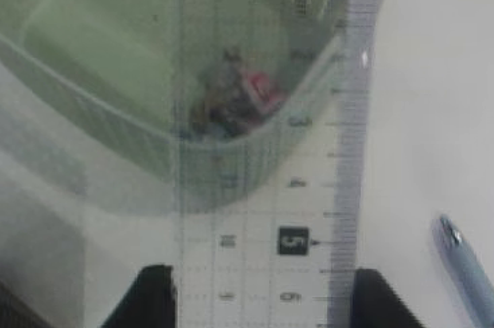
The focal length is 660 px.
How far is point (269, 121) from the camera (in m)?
0.10
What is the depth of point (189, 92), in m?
0.10
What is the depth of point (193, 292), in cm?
11.1
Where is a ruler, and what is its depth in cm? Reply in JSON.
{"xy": [267, 199], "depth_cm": 10.5}
